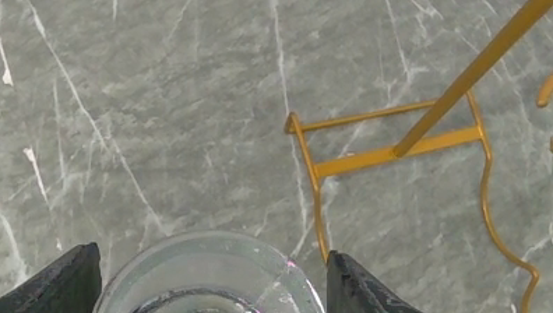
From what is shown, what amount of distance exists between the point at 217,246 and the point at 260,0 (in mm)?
462

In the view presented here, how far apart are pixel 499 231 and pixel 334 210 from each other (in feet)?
0.484

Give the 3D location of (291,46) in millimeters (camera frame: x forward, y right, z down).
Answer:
(567, 13, -101)

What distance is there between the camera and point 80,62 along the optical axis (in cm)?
53.0

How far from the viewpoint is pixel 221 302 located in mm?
144

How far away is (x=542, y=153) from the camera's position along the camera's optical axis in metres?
0.568

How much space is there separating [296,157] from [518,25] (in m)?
0.256

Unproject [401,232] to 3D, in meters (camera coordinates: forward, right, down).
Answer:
(0.521, 0.107, 0.066)

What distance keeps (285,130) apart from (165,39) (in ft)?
0.452

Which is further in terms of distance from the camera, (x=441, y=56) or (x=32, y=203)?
(x=441, y=56)

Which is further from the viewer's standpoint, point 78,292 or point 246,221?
point 246,221

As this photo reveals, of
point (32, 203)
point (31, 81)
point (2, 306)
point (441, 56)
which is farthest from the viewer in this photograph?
point (441, 56)

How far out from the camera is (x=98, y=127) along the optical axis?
512mm

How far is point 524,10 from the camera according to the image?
0.296 metres

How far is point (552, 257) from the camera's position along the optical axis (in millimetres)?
535

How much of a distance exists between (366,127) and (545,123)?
0.173 meters

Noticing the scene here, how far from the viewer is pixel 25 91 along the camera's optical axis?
20.22 inches

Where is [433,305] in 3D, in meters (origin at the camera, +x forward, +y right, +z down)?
(0.504, 0.131, 0.124)

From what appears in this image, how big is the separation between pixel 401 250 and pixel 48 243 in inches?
11.56

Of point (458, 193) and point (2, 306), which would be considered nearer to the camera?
point (2, 306)

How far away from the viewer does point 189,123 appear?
52.6 centimetres

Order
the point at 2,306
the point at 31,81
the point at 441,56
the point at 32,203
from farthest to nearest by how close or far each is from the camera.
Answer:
1. the point at 441,56
2. the point at 31,81
3. the point at 32,203
4. the point at 2,306

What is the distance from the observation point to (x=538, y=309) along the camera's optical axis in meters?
0.517
